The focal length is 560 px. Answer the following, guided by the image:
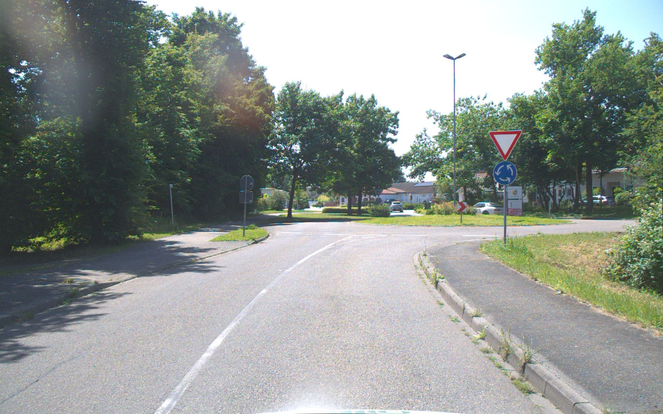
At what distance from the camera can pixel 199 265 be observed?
14.3 meters

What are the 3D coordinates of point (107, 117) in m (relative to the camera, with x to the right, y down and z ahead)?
(-8.16, -2.92, 19.84)

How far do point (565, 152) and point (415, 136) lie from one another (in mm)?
19367

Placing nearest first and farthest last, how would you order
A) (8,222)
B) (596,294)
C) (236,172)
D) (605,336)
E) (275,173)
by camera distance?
(605,336), (596,294), (8,222), (236,172), (275,173)

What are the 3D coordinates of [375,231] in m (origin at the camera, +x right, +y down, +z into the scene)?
(1.89, 1.31, 27.32)

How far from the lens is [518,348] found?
5.44 m

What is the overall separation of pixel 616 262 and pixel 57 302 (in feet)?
35.8

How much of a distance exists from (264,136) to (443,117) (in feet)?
74.9

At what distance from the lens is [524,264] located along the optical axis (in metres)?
11.5

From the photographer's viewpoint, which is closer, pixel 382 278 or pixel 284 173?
pixel 382 278

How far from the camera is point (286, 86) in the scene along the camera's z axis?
4354cm

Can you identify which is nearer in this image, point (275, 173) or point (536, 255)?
point (536, 255)

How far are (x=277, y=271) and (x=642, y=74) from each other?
40.7 metres

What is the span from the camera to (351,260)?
48.2ft

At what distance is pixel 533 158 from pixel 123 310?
46.9 metres

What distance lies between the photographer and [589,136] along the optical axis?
4730cm

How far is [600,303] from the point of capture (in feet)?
24.6

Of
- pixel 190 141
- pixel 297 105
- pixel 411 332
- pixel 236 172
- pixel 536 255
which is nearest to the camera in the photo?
pixel 411 332

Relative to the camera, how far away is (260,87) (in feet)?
153

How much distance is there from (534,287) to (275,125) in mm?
40313

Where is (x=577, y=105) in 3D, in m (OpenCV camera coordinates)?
(19.41, -7.59, 44.94)

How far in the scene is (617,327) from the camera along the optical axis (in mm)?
6268
